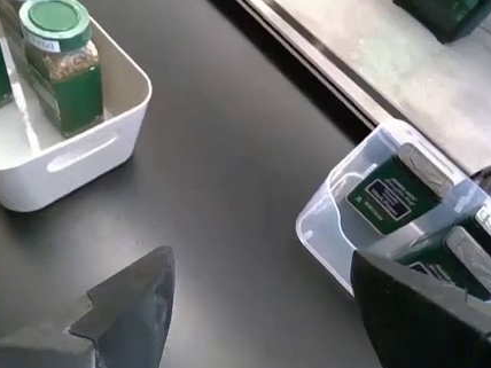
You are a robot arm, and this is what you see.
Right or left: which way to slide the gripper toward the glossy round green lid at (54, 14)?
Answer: Left.
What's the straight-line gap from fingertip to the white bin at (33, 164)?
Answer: 0.196 meters.
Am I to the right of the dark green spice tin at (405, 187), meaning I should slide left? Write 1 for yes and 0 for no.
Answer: 0
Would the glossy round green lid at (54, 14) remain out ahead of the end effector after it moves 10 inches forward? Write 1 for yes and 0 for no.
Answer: 0
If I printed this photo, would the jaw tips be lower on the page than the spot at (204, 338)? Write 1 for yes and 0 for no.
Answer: 0.
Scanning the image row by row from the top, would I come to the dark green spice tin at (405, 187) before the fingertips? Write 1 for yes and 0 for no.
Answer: 1.
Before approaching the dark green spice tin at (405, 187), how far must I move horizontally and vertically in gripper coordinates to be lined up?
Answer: 0.147 meters to the right, then 0.051 meters down.
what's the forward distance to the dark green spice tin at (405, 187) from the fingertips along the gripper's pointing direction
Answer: 0.218 meters.
